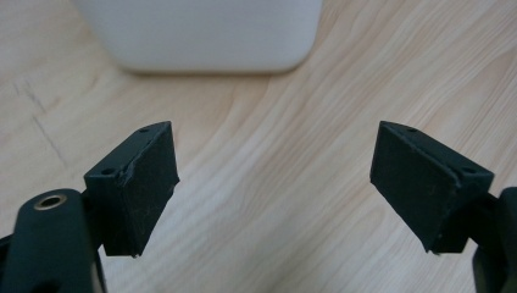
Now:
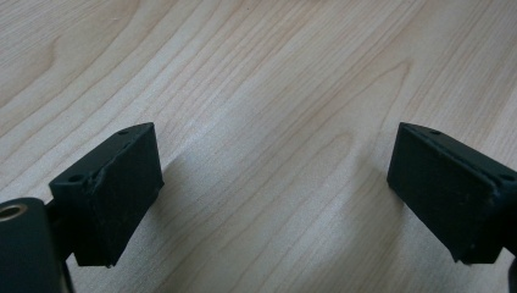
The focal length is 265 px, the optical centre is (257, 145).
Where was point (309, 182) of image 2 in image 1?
[355, 244]
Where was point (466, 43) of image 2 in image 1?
[471, 143]
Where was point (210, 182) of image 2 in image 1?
[286, 239]
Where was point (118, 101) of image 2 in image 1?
[221, 177]
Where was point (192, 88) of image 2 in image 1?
[270, 170]
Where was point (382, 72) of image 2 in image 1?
hidden
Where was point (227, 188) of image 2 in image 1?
[298, 244]
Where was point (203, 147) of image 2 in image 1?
[280, 213]
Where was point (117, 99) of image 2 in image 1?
[220, 175]
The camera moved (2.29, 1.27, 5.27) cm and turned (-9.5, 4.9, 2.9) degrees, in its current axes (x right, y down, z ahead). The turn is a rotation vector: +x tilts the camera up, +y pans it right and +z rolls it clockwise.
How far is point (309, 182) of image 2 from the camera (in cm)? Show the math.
Same point in image 1: (355, 244)
Lens distortion: small
Corrected for the turn = (355, 244) rotated by (9.5, -4.9, -2.9) degrees = (330, 190)
Parallax in x = 330 − 309 = 21 px
Pixels from centre = 330 − 257 = 73 px
Depth = (focal length × move right − pixels from centre × move ahead) / parallax = (265 × 2.29 − 73 × 5.27) / 21 = (606.85 − 384.71) / 21 = 222.14 / 21 = 10.6 cm
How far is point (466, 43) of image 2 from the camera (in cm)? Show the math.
Same point in image 1: (471, 143)
Lens distortion: small
Corrected for the turn = (471, 143) rotated by (9.5, -4.9, -2.9) degrees = (438, 90)
Parallax in y = 90 − 43 = 47 px
Pixels from centre = 90 − 145 = -55 px
Depth = (focal length × move down − pixels from centre × move ahead) / parallax = (265 × 1.27 − (-55) × 5.27) / 47 = (336.55 − (-289.85)) / 47 = 626.4 / 47 = 13.3 cm
